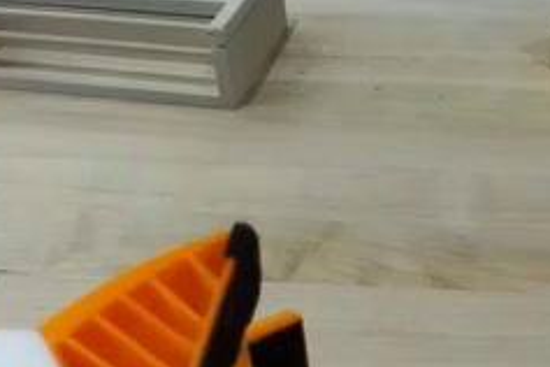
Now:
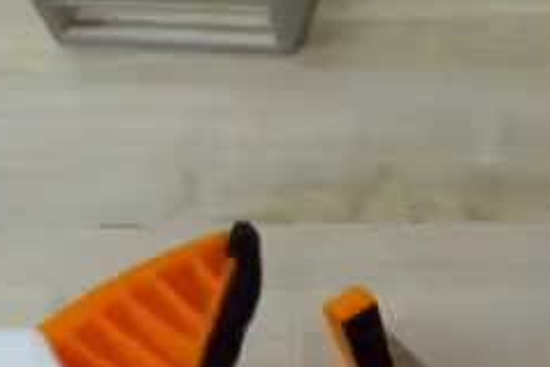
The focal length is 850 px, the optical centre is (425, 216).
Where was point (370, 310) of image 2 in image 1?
[292, 333]
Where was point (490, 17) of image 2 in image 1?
[467, 89]
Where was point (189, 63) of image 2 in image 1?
[112, 111]
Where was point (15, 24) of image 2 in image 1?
out of view
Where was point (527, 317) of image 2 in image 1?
out of view
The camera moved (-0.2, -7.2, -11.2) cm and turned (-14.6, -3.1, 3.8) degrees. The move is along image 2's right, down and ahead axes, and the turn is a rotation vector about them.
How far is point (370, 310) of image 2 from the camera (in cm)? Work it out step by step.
In image 1: (292, 333)
Lens distortion: small
With the camera's turn undone = (292, 333) rotated by (14.6, 3.1, -3.8) degrees = (340, 122)
Parallax in y = 122 - 310 = -188 px
Pixels from centre = 122 - 216 = -94 px
Depth = (focal length · move down - pixels from centre · move ahead) / parallax = (850 · (-7.2) - (-94) · (-11.2)) / (-188) = (-6120 - 1052.8) / (-188) = -7172.8 / (-188) = 38.2 cm
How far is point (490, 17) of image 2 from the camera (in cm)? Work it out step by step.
In image 1: (467, 89)
Lens distortion: small
With the camera's turn undone = (467, 89) rotated by (14.6, 3.1, -3.8) degrees = (502, -152)
Parallax in y = -152 - 17 = -169 px
Pixels from centre = -152 - 216 = -368 px
Depth = (focal length · move down - pixels from centre · move ahead) / parallax = (850 · (-7.2) - (-368) · (-11.2)) / (-169) = (-6120 - 4121.6) / (-169) = -10241.6 / (-169) = 60.6 cm
